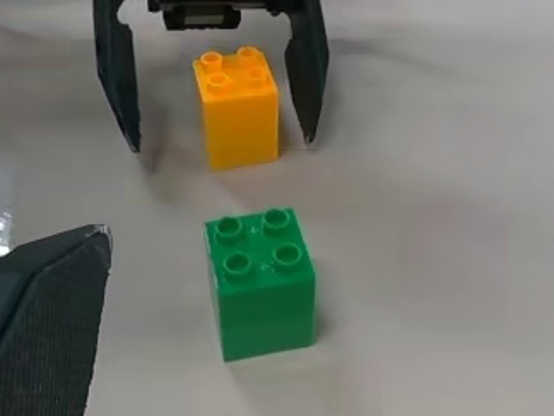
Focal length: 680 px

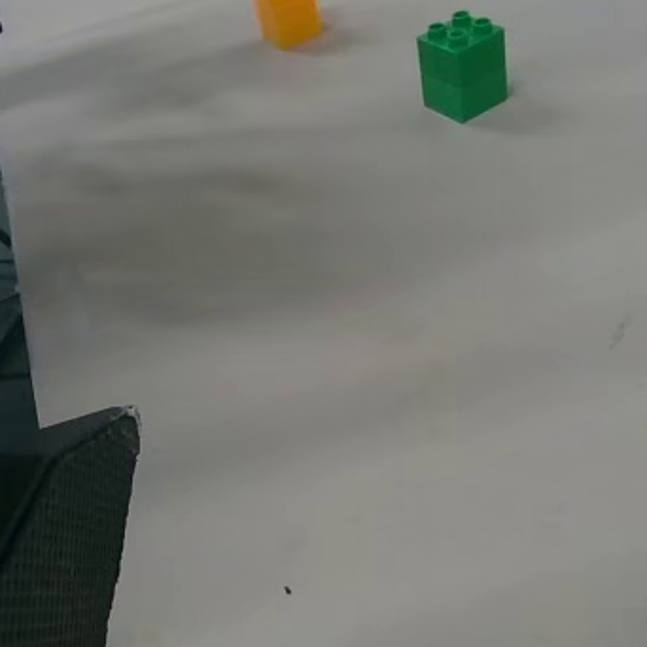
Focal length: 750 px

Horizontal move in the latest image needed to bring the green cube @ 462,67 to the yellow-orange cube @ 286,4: left.
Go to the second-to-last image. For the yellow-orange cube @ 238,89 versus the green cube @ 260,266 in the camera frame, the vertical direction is up.
